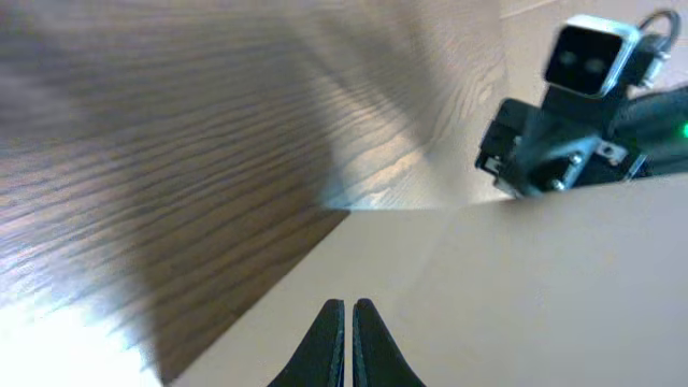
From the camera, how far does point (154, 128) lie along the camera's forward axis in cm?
19.1

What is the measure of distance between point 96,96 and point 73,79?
1.1 cm

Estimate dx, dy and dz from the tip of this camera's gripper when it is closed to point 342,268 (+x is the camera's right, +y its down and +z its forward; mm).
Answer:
(-2, 17, 143)

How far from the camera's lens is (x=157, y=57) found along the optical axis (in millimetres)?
195

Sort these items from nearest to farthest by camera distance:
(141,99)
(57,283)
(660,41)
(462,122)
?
(57,283)
(141,99)
(660,41)
(462,122)

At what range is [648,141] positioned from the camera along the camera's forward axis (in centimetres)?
25.9

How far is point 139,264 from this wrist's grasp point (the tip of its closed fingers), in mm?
138

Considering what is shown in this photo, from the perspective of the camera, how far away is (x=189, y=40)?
21.0cm

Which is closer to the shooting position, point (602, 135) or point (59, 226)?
point (59, 226)

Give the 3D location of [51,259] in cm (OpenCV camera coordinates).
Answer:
(-13.1, 2.9, 15.3)

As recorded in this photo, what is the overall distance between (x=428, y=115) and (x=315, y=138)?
22.7 cm

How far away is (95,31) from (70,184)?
3.04 inches

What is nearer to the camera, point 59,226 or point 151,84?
point 59,226

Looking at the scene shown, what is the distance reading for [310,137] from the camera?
11.30 inches

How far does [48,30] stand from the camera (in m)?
0.158

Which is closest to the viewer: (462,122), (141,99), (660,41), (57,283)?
(57,283)

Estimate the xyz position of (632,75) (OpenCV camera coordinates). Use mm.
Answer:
(187, -78, 227)

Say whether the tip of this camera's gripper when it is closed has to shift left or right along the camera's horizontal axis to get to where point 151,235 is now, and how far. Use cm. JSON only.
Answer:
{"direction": "left", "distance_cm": 10.4}

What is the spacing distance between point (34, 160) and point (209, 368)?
0.133 metres

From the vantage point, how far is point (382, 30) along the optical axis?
387 millimetres

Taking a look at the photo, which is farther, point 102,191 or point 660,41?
point 660,41

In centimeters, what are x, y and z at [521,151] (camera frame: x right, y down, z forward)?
(11.0, -2.7, 21.8)

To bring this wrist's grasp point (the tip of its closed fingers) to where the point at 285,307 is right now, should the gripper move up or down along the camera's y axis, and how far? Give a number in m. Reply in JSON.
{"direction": "down", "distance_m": 0.038}

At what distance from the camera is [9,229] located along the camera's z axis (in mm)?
144

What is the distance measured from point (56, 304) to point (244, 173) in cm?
12.0

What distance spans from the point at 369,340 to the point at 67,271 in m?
0.159

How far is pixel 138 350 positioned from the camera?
17.8cm
